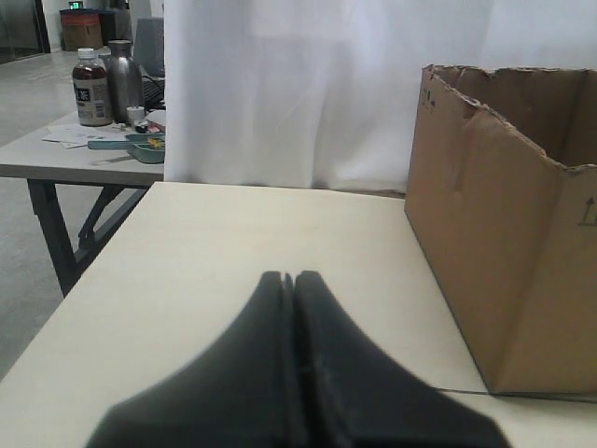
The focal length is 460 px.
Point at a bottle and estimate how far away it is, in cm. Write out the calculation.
Pixel: (92, 87)
Opposite edges: (85, 48), (96, 126)
Size in the image = √((96 − 85)² + (126 − 48)²) = 79 px
Real size ≈ 17.1 cm
Depth = focal length × real size ÷ size in the image = 460 × 17.1 ÷ 79 = 99.6 cm
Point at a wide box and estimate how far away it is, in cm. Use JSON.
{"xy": [504, 244], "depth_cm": 35.5}
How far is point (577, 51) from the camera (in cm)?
62.6
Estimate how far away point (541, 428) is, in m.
0.348
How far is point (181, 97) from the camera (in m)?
0.671
